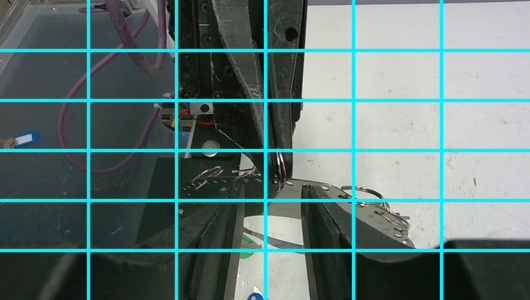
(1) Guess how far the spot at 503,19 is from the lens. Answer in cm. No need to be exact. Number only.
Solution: 58
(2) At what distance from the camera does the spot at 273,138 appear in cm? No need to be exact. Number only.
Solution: 15
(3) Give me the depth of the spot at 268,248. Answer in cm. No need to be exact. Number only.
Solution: 42
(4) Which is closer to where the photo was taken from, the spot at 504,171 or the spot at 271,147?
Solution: spot at 271,147
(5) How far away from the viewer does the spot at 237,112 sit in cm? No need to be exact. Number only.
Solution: 20
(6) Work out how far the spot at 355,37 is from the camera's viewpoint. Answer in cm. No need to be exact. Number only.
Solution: 59
